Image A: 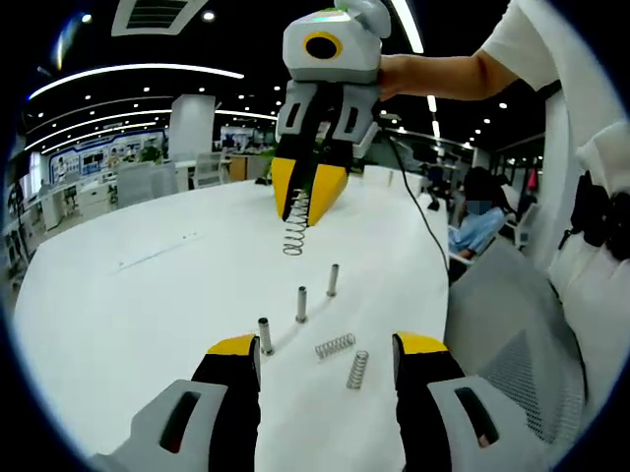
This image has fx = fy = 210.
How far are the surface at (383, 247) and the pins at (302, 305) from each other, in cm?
34.5 centimetres.
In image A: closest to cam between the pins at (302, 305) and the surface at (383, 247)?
The pins at (302, 305).
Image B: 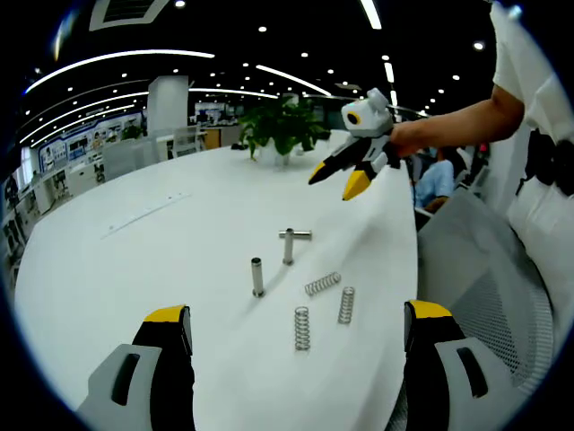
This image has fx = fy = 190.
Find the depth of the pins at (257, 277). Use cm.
21.2 centimetres.
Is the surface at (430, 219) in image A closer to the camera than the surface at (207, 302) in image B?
No.
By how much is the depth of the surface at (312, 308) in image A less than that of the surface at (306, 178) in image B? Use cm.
35.5 centimetres.
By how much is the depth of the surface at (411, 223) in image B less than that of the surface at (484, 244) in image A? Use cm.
42.1 centimetres.
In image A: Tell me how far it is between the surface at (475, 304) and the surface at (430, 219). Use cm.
67.5 centimetres.
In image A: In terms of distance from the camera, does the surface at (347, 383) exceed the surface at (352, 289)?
No.
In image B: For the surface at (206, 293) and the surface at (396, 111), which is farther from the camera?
The surface at (396, 111).
